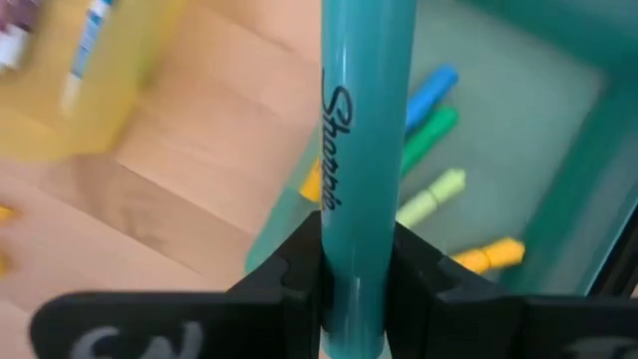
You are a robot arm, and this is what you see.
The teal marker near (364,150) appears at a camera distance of 66 millimetres.
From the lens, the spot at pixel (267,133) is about 250 millimetres away.
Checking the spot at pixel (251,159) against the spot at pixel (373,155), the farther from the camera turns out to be the spot at pixel (251,159).
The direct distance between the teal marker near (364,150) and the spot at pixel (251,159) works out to 195 millimetres.
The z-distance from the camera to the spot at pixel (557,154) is 232 millimetres.
